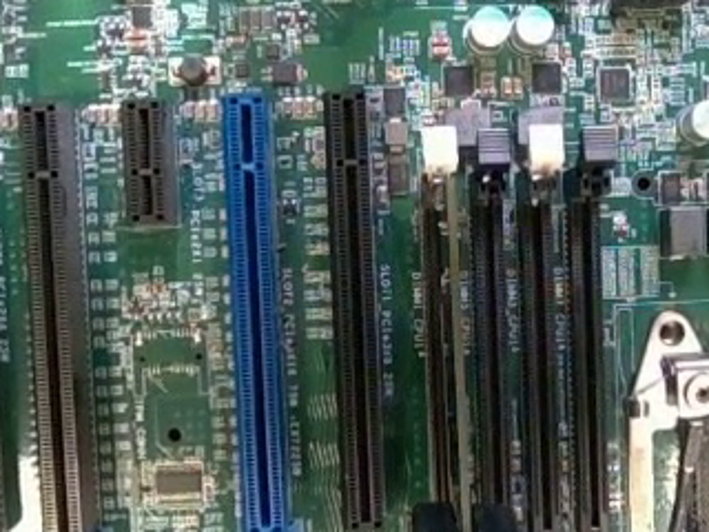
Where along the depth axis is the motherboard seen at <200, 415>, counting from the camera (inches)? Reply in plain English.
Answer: Depth: 7.4 in.
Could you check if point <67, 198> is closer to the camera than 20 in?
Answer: yes
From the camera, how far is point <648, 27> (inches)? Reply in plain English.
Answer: Close to 7.4 in.
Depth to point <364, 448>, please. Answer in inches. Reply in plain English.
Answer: I'd estimate 7.2 in.
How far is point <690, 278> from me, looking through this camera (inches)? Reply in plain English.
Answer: The camera is 7.4 in from point <690, 278>.
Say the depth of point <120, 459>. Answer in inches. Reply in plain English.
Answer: Somewhere near 7.5 in.
